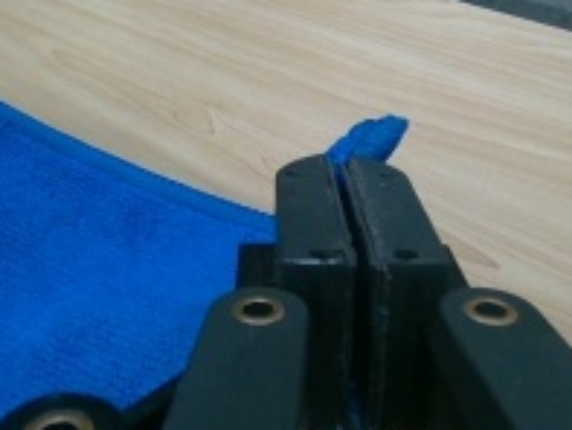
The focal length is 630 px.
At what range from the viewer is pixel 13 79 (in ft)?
1.36

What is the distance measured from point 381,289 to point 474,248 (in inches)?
8.93

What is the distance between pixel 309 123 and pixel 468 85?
0.10 m

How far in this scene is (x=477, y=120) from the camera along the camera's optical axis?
1.133 ft

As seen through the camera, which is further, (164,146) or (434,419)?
(164,146)

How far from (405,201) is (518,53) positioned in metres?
0.33

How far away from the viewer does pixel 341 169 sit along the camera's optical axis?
0.12m

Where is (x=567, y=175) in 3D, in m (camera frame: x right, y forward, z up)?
(0.140, 0.314, 0.020)

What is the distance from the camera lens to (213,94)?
15.15 inches

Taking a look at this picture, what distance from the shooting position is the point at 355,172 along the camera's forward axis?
10.6cm

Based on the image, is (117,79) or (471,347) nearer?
(471,347)

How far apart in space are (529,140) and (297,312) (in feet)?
0.97

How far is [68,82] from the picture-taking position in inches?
16.08

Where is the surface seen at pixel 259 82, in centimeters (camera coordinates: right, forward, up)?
(-1.6, 38.7, 8.2)

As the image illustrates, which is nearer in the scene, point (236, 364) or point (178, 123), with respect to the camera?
point (236, 364)

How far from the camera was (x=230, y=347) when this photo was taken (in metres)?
0.06

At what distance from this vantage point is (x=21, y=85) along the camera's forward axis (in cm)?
41.2

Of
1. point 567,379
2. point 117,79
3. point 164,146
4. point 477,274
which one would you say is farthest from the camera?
point 117,79

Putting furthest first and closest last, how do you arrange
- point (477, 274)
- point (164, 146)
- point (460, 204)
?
point (164, 146), point (460, 204), point (477, 274)

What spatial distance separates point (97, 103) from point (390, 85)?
0.597 ft

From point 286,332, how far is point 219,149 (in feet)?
0.96

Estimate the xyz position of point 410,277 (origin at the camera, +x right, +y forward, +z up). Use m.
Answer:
(0.015, 0.078, -0.007)

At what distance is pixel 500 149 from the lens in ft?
1.08
